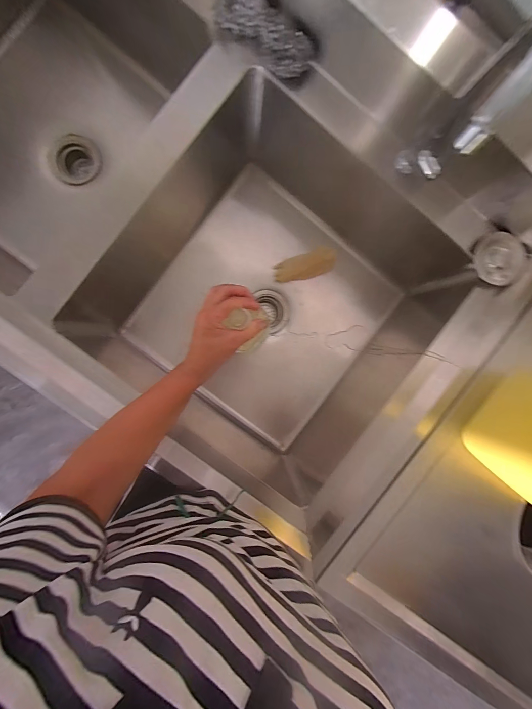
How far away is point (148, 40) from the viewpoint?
59.7 centimetres

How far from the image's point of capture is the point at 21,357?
1.411ft

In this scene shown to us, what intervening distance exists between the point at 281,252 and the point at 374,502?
1.923 feet

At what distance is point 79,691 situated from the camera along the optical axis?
0.146 meters

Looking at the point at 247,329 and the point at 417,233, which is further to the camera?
the point at 417,233

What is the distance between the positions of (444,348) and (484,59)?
370mm

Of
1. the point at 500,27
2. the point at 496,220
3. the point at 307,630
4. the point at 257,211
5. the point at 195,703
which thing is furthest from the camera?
the point at 257,211

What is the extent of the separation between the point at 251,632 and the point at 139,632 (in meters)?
0.073

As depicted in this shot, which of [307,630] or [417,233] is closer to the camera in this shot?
[307,630]

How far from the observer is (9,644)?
0.519ft

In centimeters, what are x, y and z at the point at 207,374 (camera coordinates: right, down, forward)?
(-8.3, 2.9, 40.6)

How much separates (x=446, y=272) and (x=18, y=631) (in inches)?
30.12

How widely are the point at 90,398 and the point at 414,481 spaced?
21.76 inches

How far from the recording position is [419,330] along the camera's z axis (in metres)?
0.702

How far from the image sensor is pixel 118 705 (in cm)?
14.7

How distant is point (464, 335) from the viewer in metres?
0.494

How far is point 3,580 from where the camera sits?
191 mm

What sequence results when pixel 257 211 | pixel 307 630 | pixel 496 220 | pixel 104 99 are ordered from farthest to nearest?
pixel 104 99
pixel 257 211
pixel 496 220
pixel 307 630

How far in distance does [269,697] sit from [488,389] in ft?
1.640

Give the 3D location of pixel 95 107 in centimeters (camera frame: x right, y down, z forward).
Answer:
(-46.0, -66.7, 78.2)

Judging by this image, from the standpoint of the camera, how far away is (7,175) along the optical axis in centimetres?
69.5

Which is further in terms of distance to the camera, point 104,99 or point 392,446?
point 104,99

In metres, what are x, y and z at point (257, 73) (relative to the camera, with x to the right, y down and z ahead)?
(-0.013, -0.442, 0.455)
